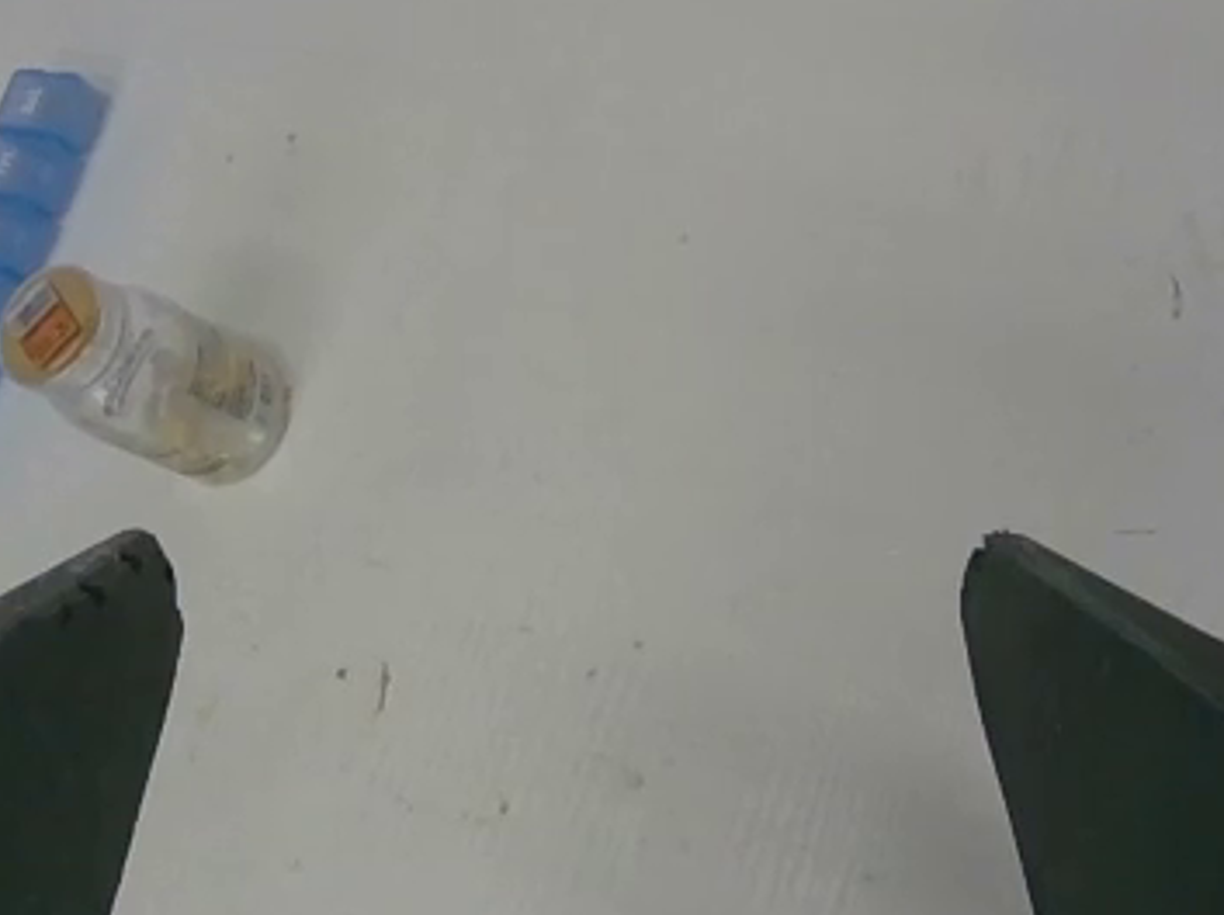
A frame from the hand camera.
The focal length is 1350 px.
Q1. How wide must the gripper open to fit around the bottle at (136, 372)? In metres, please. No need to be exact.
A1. 0.05 m

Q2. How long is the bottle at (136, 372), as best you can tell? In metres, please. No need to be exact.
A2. 0.10 m

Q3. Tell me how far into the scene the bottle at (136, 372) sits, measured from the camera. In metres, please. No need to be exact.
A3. 0.41 m

